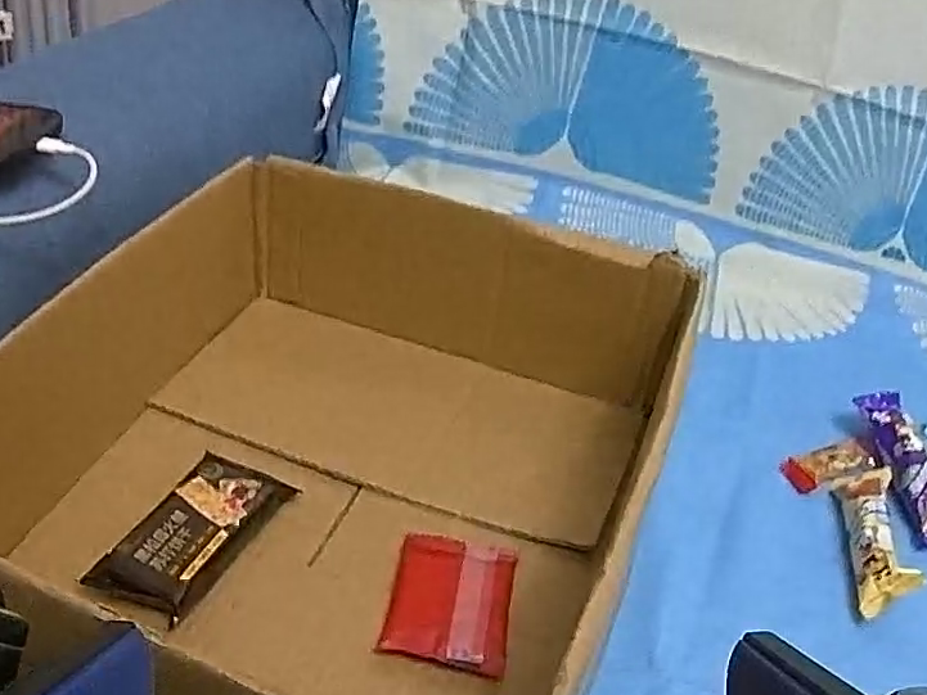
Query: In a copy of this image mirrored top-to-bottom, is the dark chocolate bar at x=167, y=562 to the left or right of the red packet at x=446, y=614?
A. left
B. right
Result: A
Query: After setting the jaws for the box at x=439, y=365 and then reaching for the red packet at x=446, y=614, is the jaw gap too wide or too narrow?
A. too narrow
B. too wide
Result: B
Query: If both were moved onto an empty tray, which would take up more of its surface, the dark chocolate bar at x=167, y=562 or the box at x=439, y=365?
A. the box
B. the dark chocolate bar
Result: A
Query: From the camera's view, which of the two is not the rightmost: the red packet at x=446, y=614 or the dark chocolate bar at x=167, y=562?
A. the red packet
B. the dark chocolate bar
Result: B
